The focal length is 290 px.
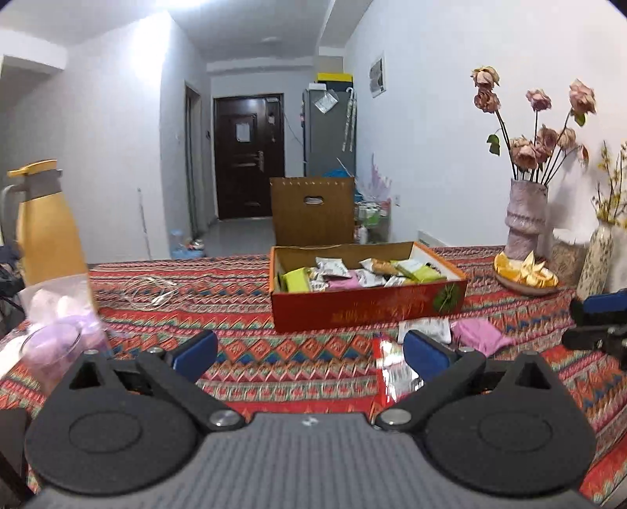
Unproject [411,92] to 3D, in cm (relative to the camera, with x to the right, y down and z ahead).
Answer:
(63.3, -106.9, 156.4)

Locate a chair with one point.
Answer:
(314, 210)

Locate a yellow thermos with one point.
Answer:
(47, 223)

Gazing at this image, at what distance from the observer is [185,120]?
3.121m

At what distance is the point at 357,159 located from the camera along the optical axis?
2993mm

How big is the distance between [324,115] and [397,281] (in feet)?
9.196

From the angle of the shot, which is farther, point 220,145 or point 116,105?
point 220,145

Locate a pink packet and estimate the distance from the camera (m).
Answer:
(480, 333), 0.377 m

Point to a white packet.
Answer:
(425,327)

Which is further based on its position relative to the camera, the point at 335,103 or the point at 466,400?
the point at 335,103

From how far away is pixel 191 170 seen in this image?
11.691ft

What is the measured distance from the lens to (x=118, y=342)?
1.266 feet

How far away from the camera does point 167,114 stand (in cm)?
248.3

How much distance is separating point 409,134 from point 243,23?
2.540 metres

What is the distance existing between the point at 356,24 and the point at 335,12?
0.315 metres

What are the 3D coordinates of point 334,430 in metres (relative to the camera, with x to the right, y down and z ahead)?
(0.005, 0.036, 0.055)

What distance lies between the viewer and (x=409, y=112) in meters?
1.645

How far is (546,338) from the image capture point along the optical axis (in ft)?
1.192

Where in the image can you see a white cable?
(151, 290)

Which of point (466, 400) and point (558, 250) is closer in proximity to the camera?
point (466, 400)

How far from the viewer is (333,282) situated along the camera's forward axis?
0.563 metres

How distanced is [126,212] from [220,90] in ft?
9.168

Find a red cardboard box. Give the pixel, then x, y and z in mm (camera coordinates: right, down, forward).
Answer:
(368, 304), at (86, 64, 435)
